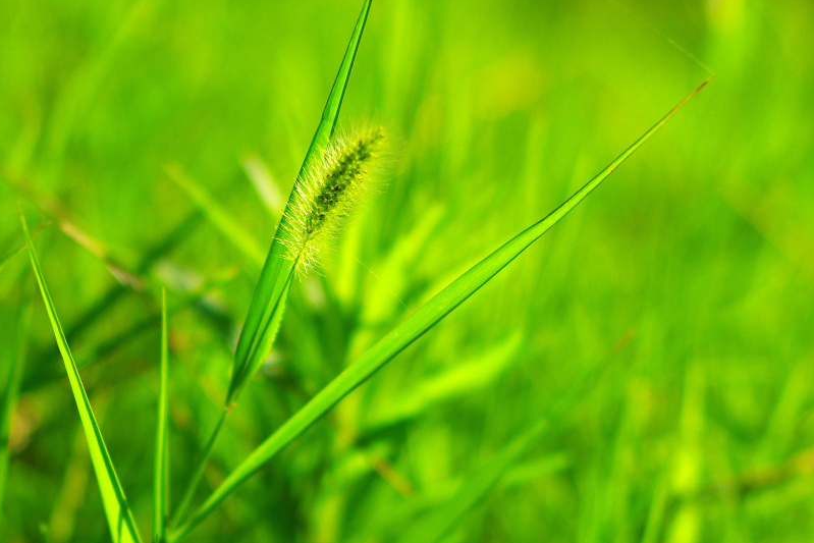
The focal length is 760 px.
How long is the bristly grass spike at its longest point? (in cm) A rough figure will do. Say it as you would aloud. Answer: Three centimetres
